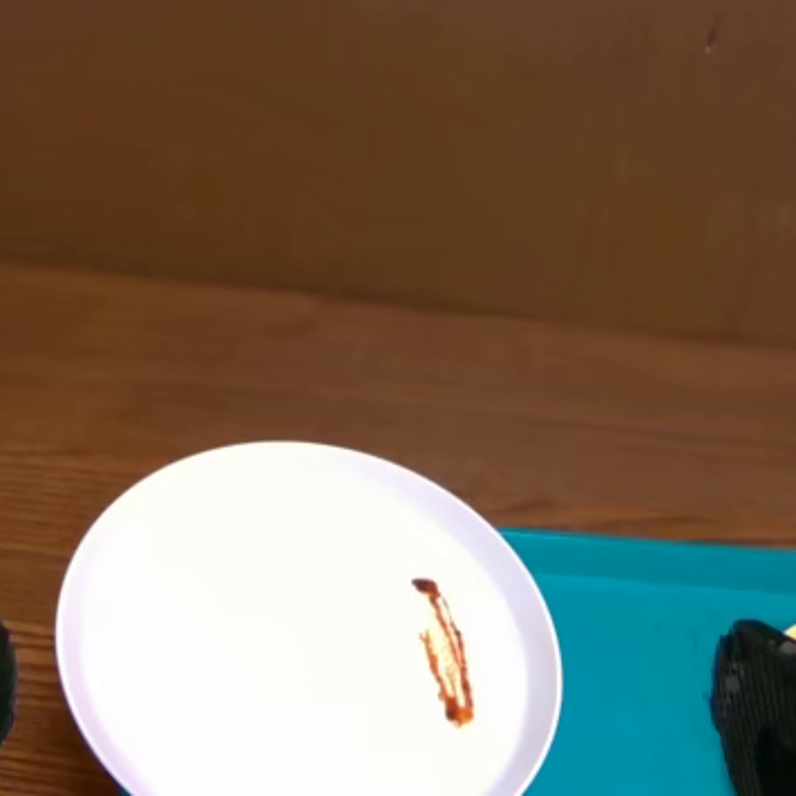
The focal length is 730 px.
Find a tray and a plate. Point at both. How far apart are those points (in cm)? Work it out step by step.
Tray: at (647, 598), depth ≈ 34.1 cm
Plate: at (289, 584), depth ≈ 31.3 cm
Offset in the image plane ≈ 16.6 cm
Depth offset = 34.1 - 31.3 = 2.8 cm
Straight-line distance = sqrt(offset in the image plane^2 + depth offset^2) = sqrt(16.6^2 + 2.8^2) = 16.8 cm
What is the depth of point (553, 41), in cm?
51.0
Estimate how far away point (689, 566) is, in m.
0.35
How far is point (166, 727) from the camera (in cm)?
24.6
